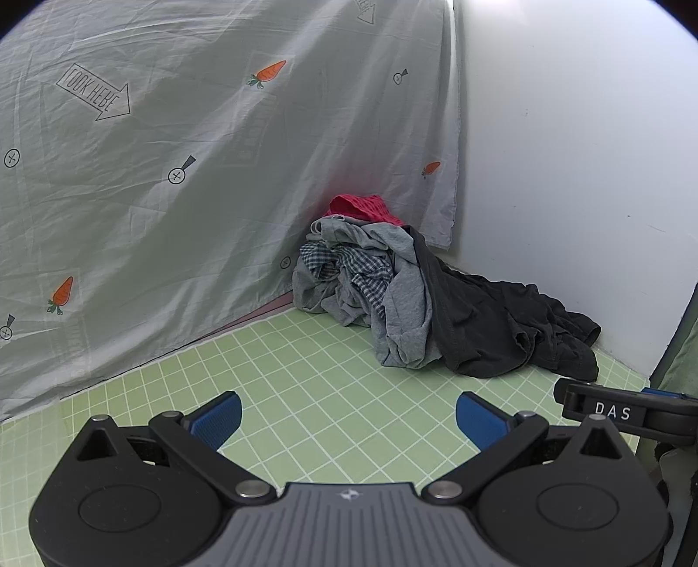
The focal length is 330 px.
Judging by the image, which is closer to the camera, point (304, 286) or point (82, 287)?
point (82, 287)

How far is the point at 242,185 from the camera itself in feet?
1.672

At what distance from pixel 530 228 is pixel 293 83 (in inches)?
22.55

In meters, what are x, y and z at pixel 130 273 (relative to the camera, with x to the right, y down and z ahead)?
(-0.364, -0.080, 0.450)

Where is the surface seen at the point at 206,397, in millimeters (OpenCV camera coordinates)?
(-219, 115, 456)

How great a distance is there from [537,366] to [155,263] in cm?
69.9

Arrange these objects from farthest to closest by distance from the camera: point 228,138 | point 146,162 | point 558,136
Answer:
point 558,136, point 228,138, point 146,162

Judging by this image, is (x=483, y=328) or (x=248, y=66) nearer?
(x=248, y=66)

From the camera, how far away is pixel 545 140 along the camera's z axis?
1.714 ft

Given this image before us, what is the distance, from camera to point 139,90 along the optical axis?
1.012 ft

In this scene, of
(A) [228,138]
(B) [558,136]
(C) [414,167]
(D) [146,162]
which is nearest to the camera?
(D) [146,162]

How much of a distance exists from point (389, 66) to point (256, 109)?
11.91 inches

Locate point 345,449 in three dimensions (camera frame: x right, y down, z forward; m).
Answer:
(-0.006, 0.164, 0.400)

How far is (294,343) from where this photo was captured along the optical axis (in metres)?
0.574

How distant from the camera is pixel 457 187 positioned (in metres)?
0.750

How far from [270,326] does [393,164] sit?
44.3 cm

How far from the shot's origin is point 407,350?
47.6 cm

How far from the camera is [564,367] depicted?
0.505 metres

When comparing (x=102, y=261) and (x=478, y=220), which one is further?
(x=478, y=220)

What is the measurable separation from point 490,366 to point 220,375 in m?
0.443

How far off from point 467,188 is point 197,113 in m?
0.625

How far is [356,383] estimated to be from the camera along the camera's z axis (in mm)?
499

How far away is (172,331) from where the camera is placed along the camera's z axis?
53.4 centimetres
